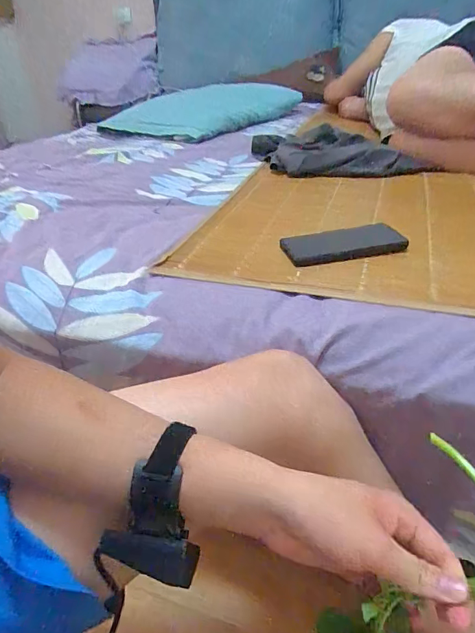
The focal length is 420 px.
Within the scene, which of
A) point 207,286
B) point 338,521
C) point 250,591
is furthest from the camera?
point 250,591

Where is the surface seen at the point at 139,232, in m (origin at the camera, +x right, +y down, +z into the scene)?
(-0.168, -0.144, 0.723)

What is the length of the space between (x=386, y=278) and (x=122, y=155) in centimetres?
89.7

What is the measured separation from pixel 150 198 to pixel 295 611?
2.556 ft

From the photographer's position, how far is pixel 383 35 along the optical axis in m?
1.385

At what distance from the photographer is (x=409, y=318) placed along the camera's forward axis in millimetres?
473

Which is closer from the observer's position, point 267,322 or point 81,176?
point 267,322

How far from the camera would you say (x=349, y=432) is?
1.434 ft

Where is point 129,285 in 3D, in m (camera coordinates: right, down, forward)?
(-0.145, -0.042, 0.561)

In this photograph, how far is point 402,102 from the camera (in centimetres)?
95.0

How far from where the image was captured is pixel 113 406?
1.111 ft

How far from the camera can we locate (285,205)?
0.844 meters

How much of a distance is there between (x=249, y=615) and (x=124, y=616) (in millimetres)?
197

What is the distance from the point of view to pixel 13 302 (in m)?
0.573

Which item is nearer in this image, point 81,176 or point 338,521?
point 338,521

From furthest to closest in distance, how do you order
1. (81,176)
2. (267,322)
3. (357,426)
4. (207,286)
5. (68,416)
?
(81,176) > (207,286) > (267,322) > (357,426) > (68,416)

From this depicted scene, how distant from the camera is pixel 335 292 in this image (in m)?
0.514

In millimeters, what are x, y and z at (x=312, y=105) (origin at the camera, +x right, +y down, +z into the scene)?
(290, -828, 1691)

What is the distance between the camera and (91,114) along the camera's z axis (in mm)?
2354

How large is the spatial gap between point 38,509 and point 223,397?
185mm

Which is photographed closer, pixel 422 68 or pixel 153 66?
pixel 422 68

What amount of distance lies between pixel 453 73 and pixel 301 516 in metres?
0.928

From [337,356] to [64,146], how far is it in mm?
1188
